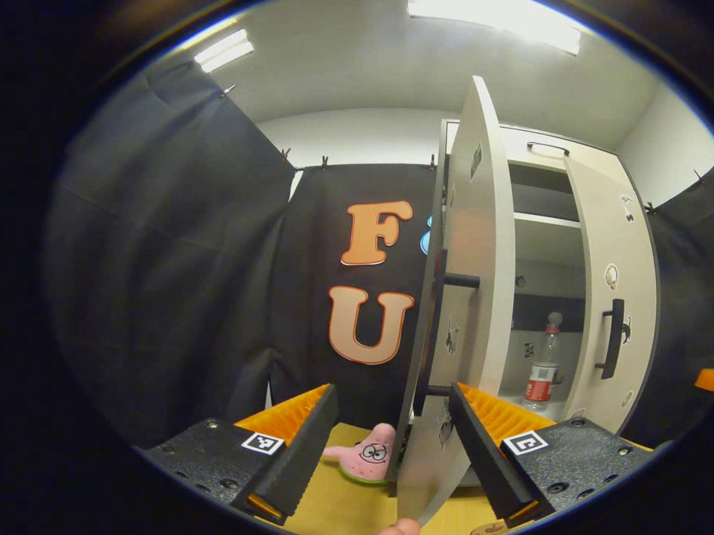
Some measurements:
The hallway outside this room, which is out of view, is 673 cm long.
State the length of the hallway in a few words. 673 cm
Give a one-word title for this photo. Robotics
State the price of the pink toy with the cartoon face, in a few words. Can't tell from the photo.
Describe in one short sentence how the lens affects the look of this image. The wide-angle lens bends straight lines and leaves dark, rounded edges around the view.
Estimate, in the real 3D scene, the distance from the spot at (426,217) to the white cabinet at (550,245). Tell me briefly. Roughly 19.4 inches in a straight line.
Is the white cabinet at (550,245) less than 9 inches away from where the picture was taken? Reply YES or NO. NO.
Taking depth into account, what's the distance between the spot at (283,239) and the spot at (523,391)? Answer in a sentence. It comes to 40.7 inches.
